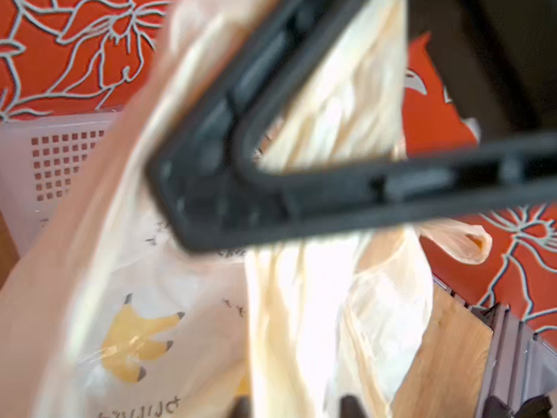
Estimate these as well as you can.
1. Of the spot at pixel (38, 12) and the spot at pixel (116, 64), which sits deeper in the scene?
the spot at pixel (116, 64)
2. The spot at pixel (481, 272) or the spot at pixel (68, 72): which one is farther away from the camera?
the spot at pixel (481, 272)
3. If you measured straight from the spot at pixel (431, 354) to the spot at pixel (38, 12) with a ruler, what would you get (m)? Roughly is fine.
0.70 m
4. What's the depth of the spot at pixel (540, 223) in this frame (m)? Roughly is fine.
0.64 m
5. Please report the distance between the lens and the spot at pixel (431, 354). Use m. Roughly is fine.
0.56 m
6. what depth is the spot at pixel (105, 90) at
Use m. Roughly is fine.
0.67 m
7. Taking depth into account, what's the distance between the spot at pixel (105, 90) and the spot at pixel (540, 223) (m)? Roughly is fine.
0.77 m
